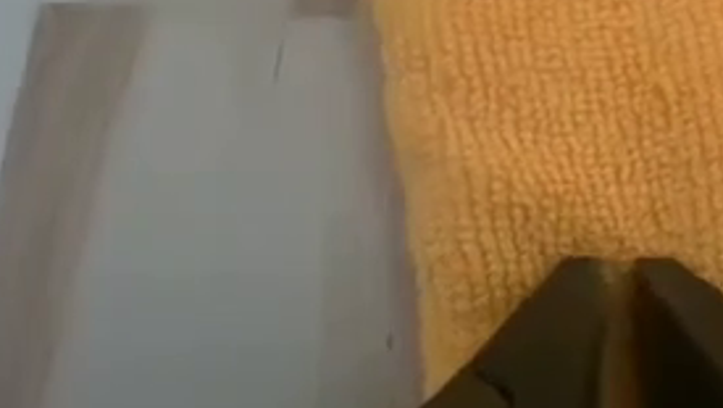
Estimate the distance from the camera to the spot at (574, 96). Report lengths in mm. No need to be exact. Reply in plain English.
Maybe 105 millimeters.
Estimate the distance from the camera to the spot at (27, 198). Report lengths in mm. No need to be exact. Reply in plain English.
Maybe 115 millimeters.
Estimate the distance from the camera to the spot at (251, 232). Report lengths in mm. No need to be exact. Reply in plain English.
Maybe 111 millimeters.
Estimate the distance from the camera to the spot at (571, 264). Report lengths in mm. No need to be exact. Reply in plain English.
Maybe 99 millimeters.
